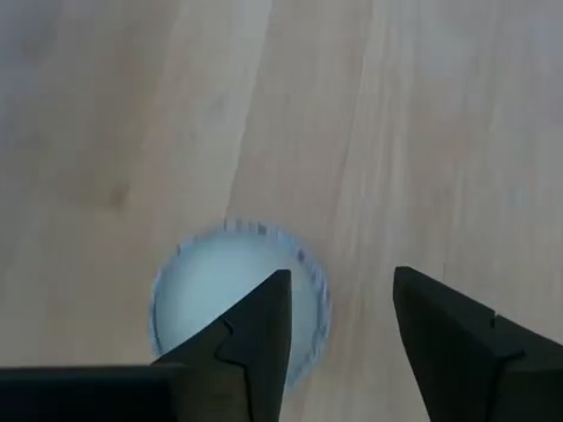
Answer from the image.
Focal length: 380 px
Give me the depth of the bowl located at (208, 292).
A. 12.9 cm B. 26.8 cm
A. 12.9 cm
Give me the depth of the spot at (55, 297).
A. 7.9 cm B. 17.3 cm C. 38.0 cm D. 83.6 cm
B. 17.3 cm
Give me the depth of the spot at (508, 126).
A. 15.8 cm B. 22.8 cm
A. 15.8 cm
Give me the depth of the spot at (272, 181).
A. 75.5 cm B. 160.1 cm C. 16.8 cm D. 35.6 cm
C. 16.8 cm
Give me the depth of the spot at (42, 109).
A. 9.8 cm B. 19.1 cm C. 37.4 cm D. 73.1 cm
B. 19.1 cm
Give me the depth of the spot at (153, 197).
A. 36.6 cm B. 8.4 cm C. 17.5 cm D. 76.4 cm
C. 17.5 cm
